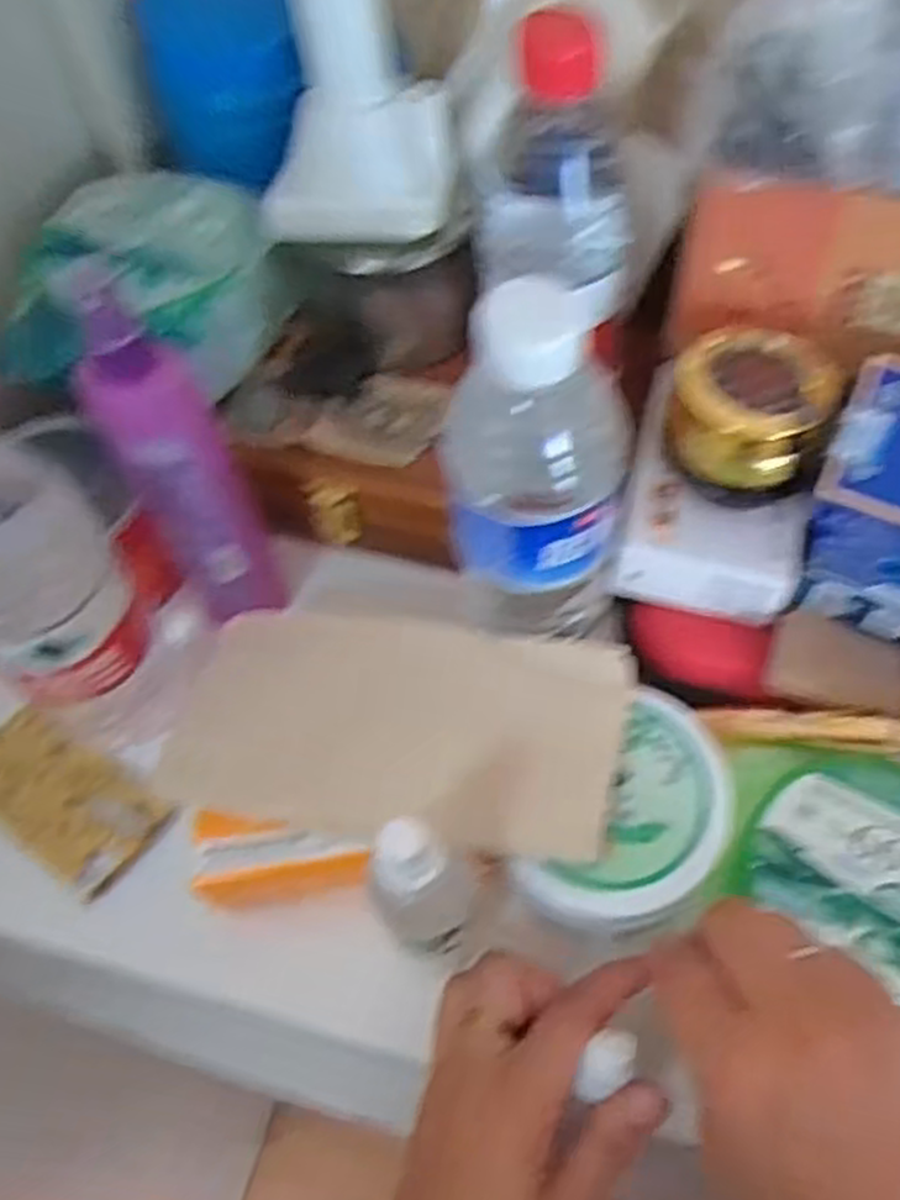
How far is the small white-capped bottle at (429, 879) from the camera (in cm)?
32.1
